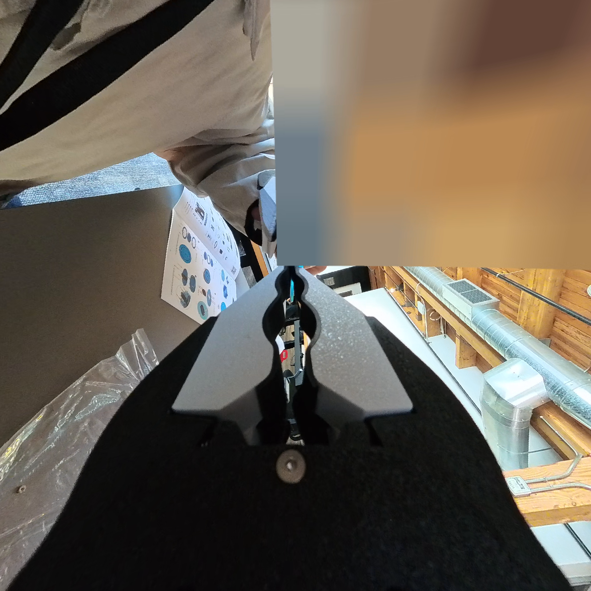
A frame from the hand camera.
Operator: Measured from the camera, is the open printed instruction sheet at (x=198, y=275) farther than the spot at (x=561, y=439)? (yes/no)
Robot: No.
Operator: How much further from the lens than the spot at (x=365, y=581) is the spot at (x=261, y=147)?
Robot: 35cm.
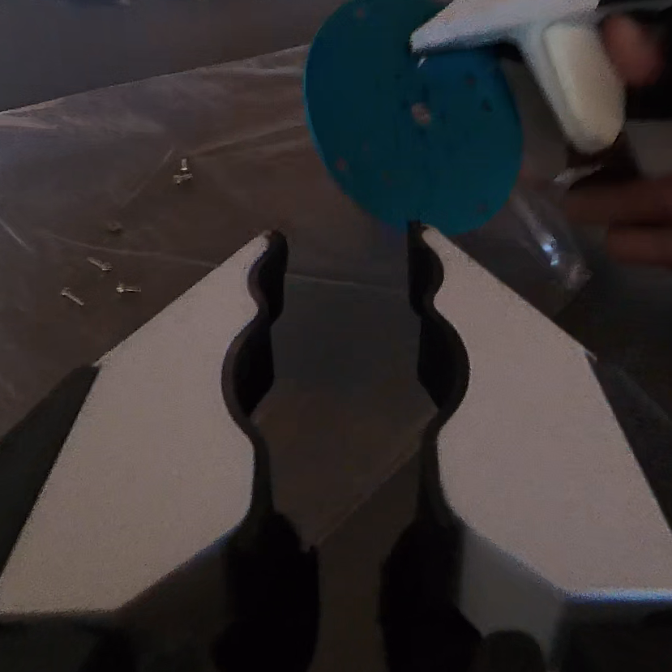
Operator: Measured from the camera, is the round blue metal disc at (x=406, y=120) farther than the spot at (x=16, y=487)? (yes/no)
Robot: Yes.
Operator: How much further from the lens than the spot at (x=592, y=661) is the spot at (x=391, y=605)?
Robot: 13cm.
